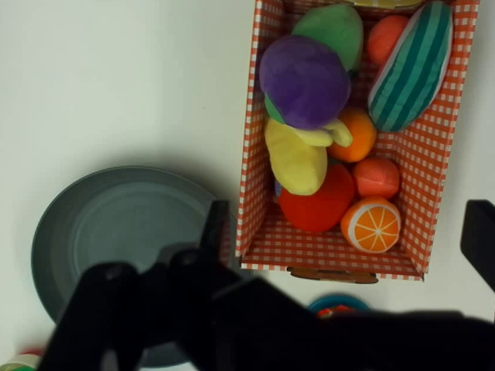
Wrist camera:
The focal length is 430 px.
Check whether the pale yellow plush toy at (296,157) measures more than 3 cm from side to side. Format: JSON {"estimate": true}
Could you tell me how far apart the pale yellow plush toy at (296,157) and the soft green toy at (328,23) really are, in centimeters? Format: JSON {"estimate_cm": 12.1}
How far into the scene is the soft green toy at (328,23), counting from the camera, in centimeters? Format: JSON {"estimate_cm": 38.3}
